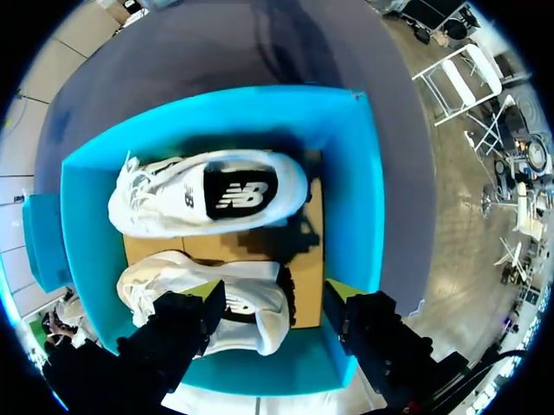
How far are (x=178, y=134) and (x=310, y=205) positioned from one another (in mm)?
186

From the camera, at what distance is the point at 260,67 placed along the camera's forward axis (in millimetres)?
234

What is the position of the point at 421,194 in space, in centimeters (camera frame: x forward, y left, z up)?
(24.8, -26.0, 3.0)

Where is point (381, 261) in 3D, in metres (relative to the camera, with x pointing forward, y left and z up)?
(0.114, -0.076, -0.036)

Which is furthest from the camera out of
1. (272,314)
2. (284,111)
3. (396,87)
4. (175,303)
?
(396,87)

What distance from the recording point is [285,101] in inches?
4.64

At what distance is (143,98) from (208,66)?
0.480 feet

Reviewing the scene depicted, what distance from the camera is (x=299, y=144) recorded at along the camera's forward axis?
0.731 ft

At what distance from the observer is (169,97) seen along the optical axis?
23.9 cm

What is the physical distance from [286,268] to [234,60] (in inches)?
14.10

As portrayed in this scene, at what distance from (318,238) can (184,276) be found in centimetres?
18.1

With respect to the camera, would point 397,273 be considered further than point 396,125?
Yes

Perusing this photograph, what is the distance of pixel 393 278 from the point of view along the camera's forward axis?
0.261 meters

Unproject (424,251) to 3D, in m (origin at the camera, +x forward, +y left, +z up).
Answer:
(0.257, -0.283, -0.075)

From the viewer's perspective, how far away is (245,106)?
0.124 meters

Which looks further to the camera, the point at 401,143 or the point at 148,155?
the point at 401,143

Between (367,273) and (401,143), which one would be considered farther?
(401,143)

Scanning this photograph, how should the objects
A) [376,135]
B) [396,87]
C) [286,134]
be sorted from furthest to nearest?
1. [396,87]
2. [286,134]
3. [376,135]

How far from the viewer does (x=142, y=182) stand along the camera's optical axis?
163 millimetres

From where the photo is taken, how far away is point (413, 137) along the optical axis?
0.787 ft

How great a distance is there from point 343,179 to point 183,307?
6.53 inches

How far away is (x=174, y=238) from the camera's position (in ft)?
0.826

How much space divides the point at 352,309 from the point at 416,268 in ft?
1.019
